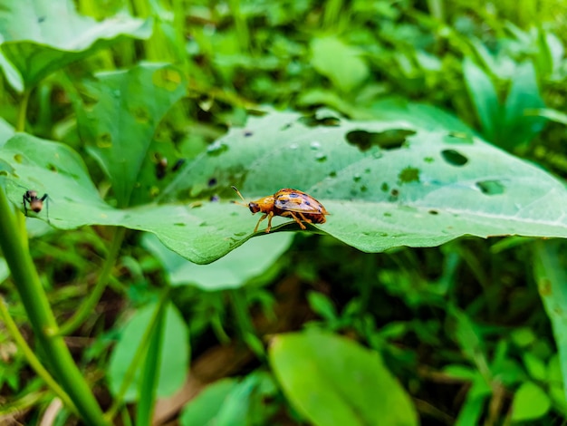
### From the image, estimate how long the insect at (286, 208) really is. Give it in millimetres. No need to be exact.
11 mm

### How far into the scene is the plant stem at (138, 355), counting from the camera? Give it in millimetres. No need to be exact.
96 mm

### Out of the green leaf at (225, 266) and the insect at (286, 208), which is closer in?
the insect

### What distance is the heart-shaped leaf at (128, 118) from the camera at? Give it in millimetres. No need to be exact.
93 mm

